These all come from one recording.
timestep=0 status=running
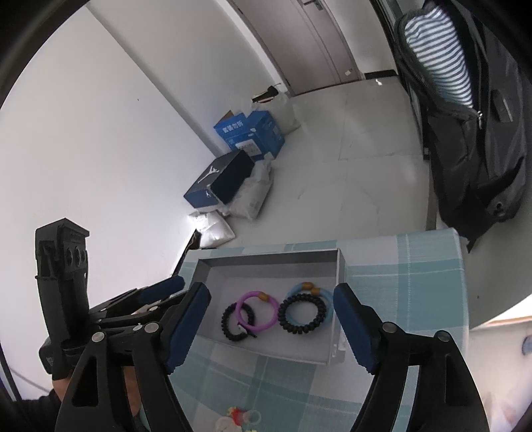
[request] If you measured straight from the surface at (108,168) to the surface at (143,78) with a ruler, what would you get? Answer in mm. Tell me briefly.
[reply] Roughly 563 millimeters in a straight line.
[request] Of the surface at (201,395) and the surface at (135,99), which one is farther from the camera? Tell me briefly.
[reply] The surface at (135,99) is further.
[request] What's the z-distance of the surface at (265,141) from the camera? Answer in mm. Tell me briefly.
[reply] The surface at (265,141) sits about 1199 millimeters away.
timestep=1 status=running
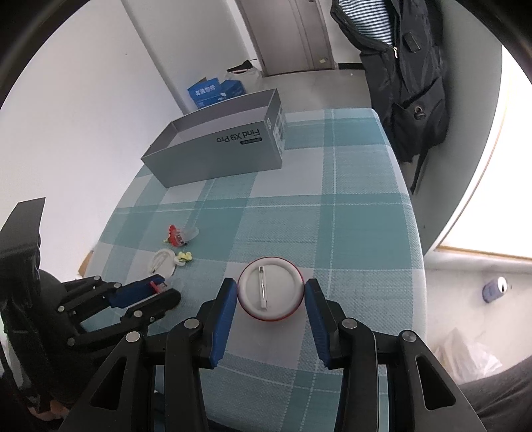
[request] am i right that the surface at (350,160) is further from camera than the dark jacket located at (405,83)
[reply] No
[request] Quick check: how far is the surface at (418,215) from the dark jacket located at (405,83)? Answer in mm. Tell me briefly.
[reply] Around 384 millimeters.
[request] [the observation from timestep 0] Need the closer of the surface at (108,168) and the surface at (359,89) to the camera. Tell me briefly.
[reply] Should be the surface at (108,168).
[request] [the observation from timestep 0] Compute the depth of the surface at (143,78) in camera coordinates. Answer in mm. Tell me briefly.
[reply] Somewhere near 731 millimeters.
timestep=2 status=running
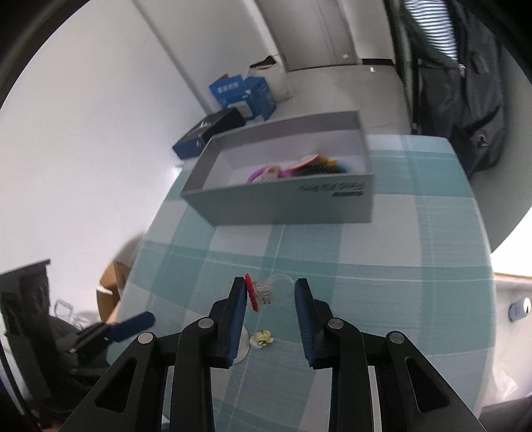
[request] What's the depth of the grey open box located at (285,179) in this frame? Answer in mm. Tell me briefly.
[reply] 147 millimeters.
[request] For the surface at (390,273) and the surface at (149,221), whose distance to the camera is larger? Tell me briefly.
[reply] The surface at (149,221) is the farther one.
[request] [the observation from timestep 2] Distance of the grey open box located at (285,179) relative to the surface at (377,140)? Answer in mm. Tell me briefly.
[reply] Close to 164 millimeters.
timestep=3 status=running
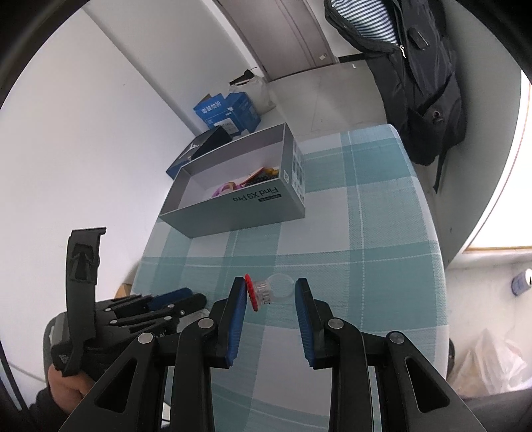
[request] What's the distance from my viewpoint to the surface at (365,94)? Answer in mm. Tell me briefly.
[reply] About 1032 millimeters from the camera.
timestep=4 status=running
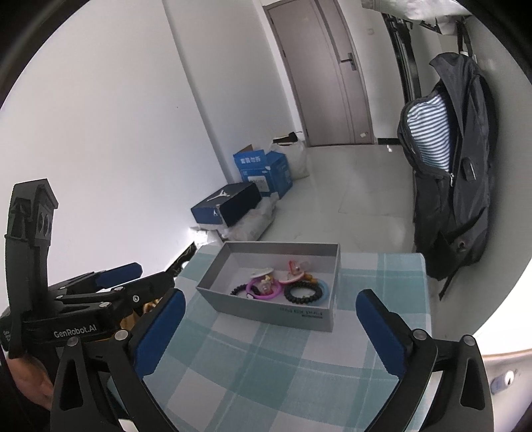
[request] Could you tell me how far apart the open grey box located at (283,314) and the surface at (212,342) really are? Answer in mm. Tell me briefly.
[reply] My estimate is 121 millimeters.
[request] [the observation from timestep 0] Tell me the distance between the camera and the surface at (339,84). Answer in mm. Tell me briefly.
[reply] 1650 millimeters or so.
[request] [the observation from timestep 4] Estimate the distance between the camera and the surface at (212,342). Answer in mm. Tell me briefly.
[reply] I'd estimate 252 millimeters.
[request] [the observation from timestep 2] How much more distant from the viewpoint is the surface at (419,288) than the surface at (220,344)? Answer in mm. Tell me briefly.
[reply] Something like 58 millimeters.
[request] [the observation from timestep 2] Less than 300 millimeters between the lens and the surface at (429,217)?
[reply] Yes
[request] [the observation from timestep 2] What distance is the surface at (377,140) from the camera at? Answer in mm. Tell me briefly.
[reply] Maybe 219 millimeters.
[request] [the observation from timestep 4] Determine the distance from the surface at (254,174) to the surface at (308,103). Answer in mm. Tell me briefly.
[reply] About 1362 millimeters apart.
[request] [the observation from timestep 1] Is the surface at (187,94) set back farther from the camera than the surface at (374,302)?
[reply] Yes
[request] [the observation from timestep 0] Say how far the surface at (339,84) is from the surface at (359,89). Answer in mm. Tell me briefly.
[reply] I'd say 339 millimeters.
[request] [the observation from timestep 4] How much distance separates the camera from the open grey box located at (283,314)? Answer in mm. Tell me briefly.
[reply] I'd estimate 222 millimeters.
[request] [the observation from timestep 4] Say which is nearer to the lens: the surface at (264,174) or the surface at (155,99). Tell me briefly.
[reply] That would be the surface at (155,99).
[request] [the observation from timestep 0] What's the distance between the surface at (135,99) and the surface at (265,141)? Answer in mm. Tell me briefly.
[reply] Approximately 838 millimeters.
